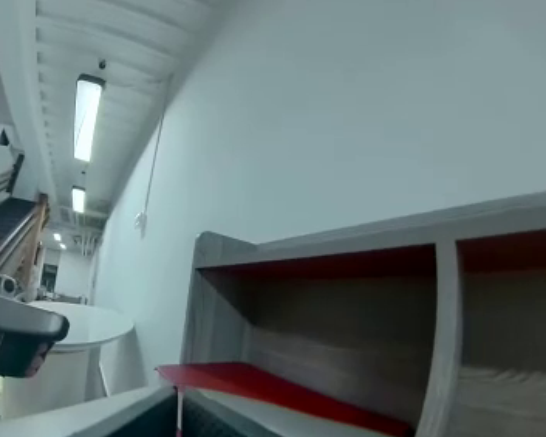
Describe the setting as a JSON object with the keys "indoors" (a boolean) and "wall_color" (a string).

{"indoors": true, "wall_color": "white"}

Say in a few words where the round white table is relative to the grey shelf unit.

to the left of it

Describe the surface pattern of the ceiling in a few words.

ridged, with parallel lines

Relative to the camera, is the spot at column 221, row 76 nearer than the point at column 285, row 397?

no

